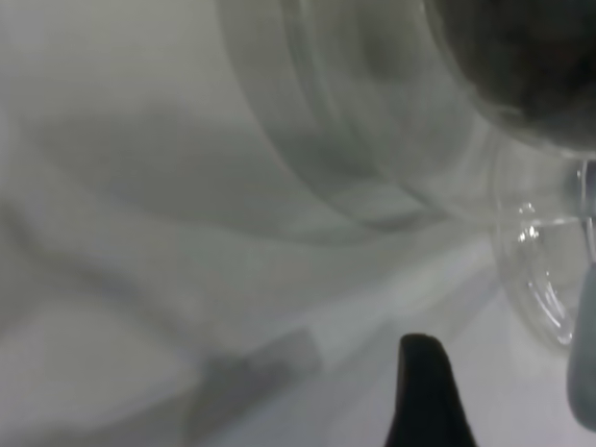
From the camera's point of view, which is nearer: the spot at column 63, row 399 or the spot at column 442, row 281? the spot at column 63, row 399
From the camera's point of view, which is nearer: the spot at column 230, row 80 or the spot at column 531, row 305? the spot at column 230, row 80
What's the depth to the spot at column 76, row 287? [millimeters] ~116 millimetres
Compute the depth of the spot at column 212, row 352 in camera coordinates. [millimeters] ~133 millimetres
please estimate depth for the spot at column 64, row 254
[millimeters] ~115 millimetres
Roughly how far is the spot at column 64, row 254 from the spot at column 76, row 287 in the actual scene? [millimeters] ~6 millimetres
